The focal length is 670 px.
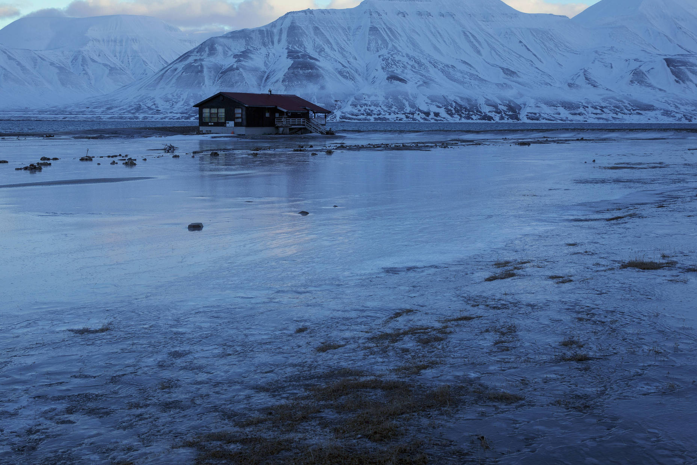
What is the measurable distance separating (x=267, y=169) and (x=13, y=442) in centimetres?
3187

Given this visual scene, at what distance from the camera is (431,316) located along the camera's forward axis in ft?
32.7

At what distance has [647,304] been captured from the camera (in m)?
10.5

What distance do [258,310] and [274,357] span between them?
1.96 m

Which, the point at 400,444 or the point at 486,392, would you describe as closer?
the point at 400,444

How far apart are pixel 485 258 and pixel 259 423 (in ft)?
27.9

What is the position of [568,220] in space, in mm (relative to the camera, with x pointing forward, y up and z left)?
(19504, 361, -6341)

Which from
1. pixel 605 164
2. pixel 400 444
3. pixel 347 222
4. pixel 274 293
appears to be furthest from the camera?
pixel 605 164

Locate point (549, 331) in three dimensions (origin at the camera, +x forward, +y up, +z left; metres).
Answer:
(9.31, -1.36, -2.76)

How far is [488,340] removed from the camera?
893 centimetres

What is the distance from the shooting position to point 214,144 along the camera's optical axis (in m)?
67.9

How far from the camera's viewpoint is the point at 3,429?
631cm

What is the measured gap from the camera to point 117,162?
4072cm

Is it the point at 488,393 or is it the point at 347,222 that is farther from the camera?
the point at 347,222

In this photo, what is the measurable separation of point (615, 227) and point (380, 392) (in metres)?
12.7

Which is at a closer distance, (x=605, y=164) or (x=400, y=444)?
(x=400, y=444)

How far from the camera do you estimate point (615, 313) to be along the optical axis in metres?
10.1

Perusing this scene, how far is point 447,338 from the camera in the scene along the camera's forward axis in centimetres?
900

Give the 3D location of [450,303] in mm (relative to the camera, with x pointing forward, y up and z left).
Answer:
(10688, -1121, -1618)

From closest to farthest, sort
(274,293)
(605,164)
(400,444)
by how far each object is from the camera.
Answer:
(400,444)
(274,293)
(605,164)

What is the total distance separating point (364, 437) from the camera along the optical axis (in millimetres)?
6223

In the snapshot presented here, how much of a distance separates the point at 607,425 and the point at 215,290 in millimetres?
6757

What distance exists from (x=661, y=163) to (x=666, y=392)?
43.6m
